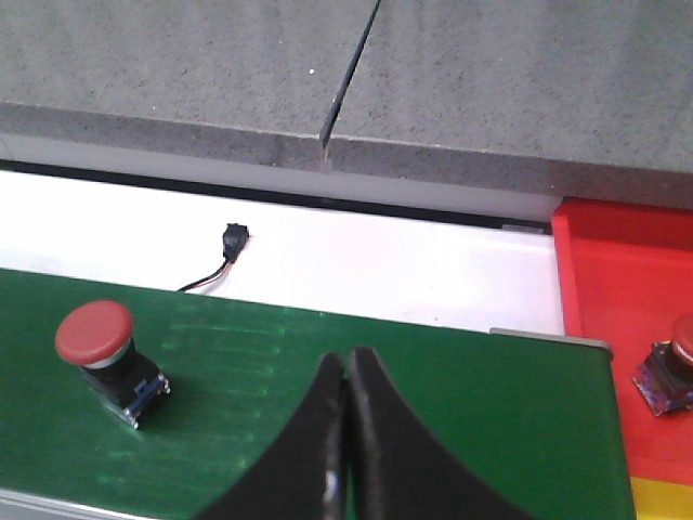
Approaching the red button located at (94, 330) to sweep it over to the small black plug located at (236, 235): come at it from the right or left, in camera terms?
A) left
B) right
A
If the camera panned left, would the red button located at (94, 330)'s distance from the centre of the view grow?
A) yes
B) no
B
If you cropped rows off the bottom of the photo one at a time, which of the small black plug located at (236, 235) or the red button located at (94, 330) would disappear first?
A) the small black plug
B) the red button
B
If the gripper and the small black plug located at (236, 235) were listed in the camera's left-to-right order, would the small black plug located at (236, 235) come first?
A) no
B) yes
B
